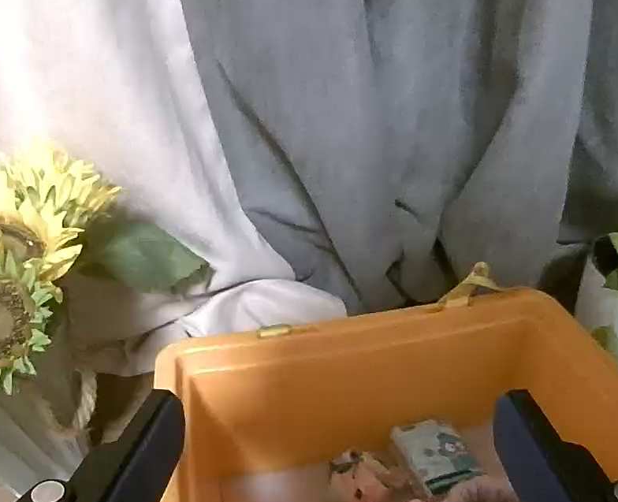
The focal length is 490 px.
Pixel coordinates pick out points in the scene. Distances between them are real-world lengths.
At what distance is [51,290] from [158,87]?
0.20 meters

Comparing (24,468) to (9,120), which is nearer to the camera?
(24,468)

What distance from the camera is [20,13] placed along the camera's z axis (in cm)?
29.3

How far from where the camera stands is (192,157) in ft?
1.31

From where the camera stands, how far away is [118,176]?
0.37 meters

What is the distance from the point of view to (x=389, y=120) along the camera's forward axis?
15.09 inches

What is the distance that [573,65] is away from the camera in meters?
0.32

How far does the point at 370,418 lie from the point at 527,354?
0.439 feet

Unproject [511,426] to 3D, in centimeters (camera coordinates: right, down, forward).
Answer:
(4.4, 3.9, 9.5)

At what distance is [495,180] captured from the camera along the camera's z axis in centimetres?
38.8

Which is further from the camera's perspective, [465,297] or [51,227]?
[465,297]

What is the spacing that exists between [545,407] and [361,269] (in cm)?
21.3

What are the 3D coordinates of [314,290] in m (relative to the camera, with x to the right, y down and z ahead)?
(0.005, 0.042, 0.513)

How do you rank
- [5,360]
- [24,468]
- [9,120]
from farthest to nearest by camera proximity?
[9,120] → [24,468] → [5,360]

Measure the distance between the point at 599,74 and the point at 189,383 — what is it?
0.45 m

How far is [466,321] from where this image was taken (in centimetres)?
33.6

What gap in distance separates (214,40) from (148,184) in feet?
0.44

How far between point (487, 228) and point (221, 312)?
275mm

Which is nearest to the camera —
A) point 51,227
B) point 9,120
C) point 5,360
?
point 5,360

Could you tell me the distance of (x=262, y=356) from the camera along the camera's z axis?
0.31 meters

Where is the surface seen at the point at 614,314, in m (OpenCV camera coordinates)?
(0.247, 0.051, 0.335)

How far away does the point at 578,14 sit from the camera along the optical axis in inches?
11.69

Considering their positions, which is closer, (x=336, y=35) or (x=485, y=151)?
(x=336, y=35)
